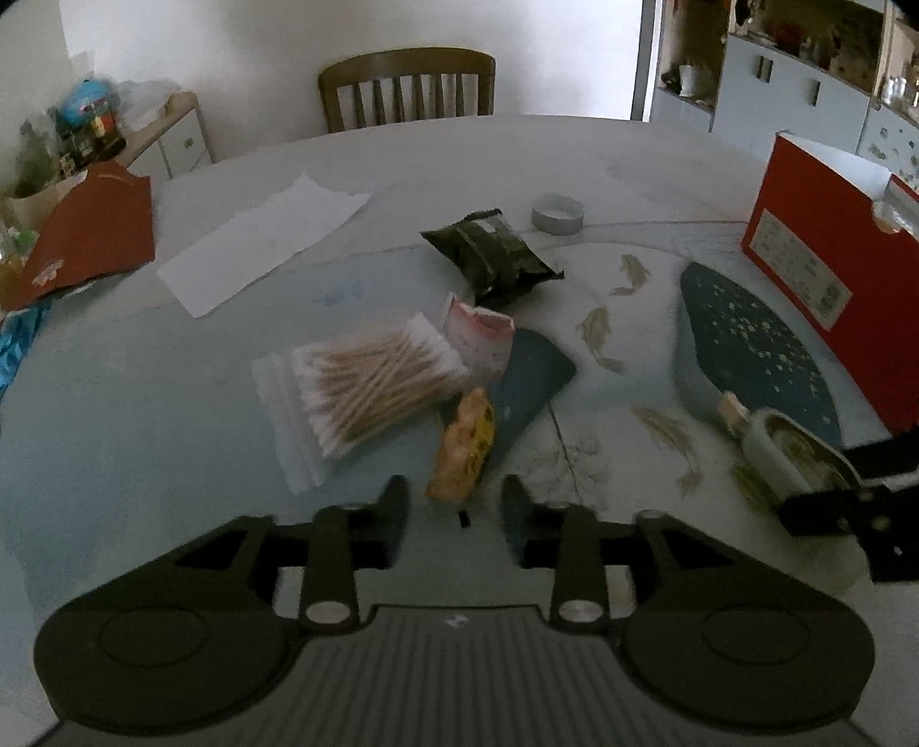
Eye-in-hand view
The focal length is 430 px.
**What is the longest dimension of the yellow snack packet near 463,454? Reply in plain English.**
4.6 centimetres.

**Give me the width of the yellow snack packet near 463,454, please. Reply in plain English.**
Around 1.9 centimetres across.

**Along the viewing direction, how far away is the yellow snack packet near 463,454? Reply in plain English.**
It's 15.6 centimetres away.

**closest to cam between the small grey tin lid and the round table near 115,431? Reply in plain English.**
The round table is nearer the lens.

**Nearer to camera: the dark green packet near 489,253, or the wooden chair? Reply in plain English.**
The closer one is the dark green packet.

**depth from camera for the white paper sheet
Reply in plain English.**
Maybe 30.3 centimetres.

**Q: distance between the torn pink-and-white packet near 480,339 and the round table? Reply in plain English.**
Just about 21.8 centimetres.

